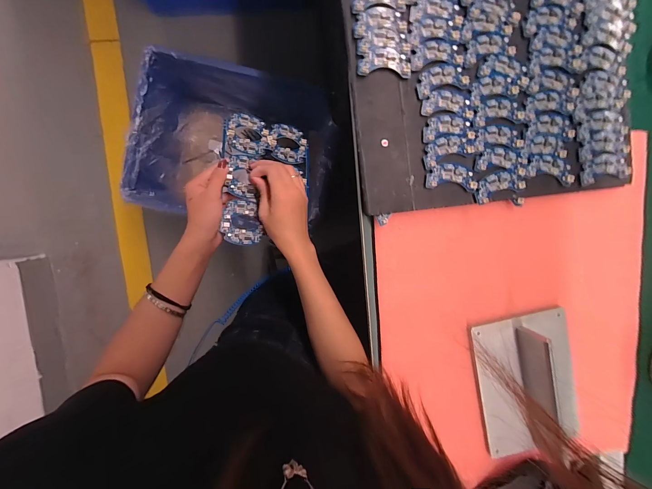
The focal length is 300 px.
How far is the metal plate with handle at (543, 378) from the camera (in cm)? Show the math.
Opposite edges: (510, 318), (533, 450)
Actual size ~ 18.3 cm
Apparent size = sqrt((533 - 510)**2 + (450 - 318)**2) = 134 px
Distance = focal length * actual size / apparent size = 300 * 18.3 / 134 = 41.0 cm
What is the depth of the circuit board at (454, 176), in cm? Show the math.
Opposite edges: (425, 176), (477, 182)
Actual size ~ 6.7 cm
Apparent size = sqrt((477 - 425)**2 + (182 - 176)**2) = 52 px
Distance = focal length * actual size / apparent size = 300 * 6.7 / 52 = 38.7 cm
